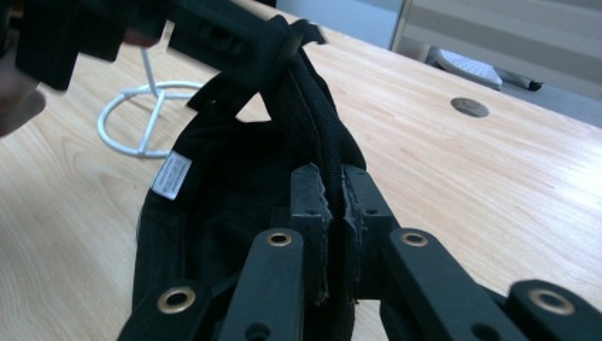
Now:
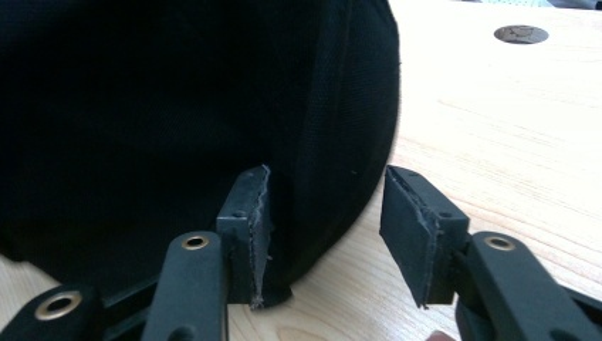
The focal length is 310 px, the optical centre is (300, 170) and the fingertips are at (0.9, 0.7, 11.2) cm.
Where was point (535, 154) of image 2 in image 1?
[466, 207]
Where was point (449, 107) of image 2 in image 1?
[409, 157]
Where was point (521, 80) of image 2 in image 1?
[464, 145]
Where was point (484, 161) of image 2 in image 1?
[429, 206]
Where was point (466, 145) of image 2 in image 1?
[417, 191]
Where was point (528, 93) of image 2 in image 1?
[468, 157]
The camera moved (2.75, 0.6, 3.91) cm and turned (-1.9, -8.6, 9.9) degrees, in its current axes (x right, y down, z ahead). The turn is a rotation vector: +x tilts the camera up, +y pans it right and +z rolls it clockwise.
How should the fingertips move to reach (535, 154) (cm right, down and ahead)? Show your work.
In image 1: (466, 207)
Lens distortion: small
Corrected for the turn = (466, 207) rotated by (1.9, 8.6, -9.9) degrees = (535, 164)
Shift in y = 164 - 154 = 10 px
Pixels from centre = 164 - 170 = -6 px
Depth = (focal length × move down - pixels from centre × move ahead) / shift = (310 × 0.6 - (-6) × 3.91) / 10 = (186 - (-23.46)) / 10 = 209.46 / 10 = 20.9 cm
Right of the camera ≈ 16.1 cm
Down from the camera ≈ -1.1 cm
Offset = (right, down, depth) - fingertips = (16.1, -1.1, 20.9) - (0.9, 0.7, 11.2) = (15.2, -1.8, 9.7) cm
Would closing now pinch that exact spot? no
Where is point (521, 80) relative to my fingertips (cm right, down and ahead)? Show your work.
In image 1: (464, 145)
Lens distortion: small
Corrected for the turn = (464, 145) rotated by (1.9, 8.6, -9.9) degrees = (521, 97)
Shift in y = 97 - 80 = 17 px
Pixels from centre = 97 - 170 = -73 px
Depth = (focal length × move down - pixels from centre × move ahead) / shift = (310 × 0.6 - (-73) × 3.91) / 17 = (186 - (-285.43)) / 17 = 471.43 / 17 = 27.7 cm
Right of the camera ≈ 20.0 cm
Down from the camera ≈ -8.1 cm
Offset = (right, down, depth) - fingertips = (20.0, -8.1, 27.7) - (0.9, 0.7, 11.2) = (19.1, -8.8, 16.5) cm
Would closing now pinch that exact spot? no
